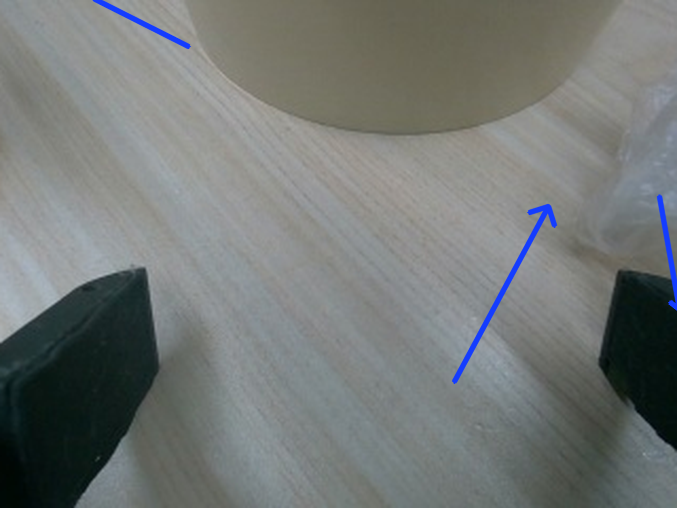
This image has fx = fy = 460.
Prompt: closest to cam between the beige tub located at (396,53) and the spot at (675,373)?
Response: spot at (675,373)

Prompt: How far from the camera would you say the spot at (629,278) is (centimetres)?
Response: 7.8

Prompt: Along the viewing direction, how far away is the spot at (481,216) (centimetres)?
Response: 11.3

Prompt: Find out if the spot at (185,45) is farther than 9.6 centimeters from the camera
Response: Yes.

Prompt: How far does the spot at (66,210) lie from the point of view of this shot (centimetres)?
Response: 11.4

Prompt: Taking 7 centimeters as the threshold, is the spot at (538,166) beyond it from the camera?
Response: Yes.

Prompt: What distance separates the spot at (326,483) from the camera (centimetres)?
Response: 8.7

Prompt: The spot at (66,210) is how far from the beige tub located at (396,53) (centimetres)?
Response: 8.8

